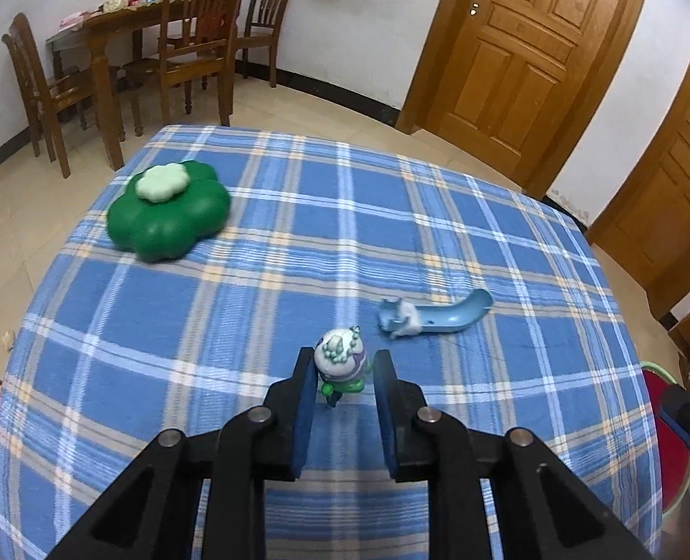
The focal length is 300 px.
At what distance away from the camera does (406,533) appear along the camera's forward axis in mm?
109

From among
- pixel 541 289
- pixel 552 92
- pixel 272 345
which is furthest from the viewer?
pixel 552 92

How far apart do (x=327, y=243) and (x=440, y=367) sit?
113 mm

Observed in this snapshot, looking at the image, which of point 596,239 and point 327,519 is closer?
point 327,519

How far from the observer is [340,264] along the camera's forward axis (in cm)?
20.4

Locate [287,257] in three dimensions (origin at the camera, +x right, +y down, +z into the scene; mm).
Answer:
(-38, -15, 198)

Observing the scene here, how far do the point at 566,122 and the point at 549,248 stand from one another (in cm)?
161.0

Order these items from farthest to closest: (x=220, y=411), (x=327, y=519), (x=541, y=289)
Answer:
(x=541, y=289), (x=220, y=411), (x=327, y=519)

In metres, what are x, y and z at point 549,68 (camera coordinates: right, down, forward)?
(1.142, -1.190, 1.091)

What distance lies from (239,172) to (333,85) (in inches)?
74.70

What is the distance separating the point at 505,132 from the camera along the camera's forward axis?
1512mm

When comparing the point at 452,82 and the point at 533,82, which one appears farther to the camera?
the point at 452,82

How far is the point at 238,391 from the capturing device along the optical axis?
0.140 metres

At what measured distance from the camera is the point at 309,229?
218mm

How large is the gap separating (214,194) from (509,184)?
1889 mm

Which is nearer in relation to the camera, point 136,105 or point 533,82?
point 136,105

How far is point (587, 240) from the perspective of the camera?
1390 millimetres

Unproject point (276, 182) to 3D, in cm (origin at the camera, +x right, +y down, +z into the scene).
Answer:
(-5.8, -8.3, 24.5)

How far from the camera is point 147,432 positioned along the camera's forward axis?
114 mm

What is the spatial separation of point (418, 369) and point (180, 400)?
13.3cm

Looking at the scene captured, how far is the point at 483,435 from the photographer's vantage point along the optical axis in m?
0.072

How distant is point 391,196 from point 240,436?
0.783ft

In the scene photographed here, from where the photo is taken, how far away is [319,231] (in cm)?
21.9
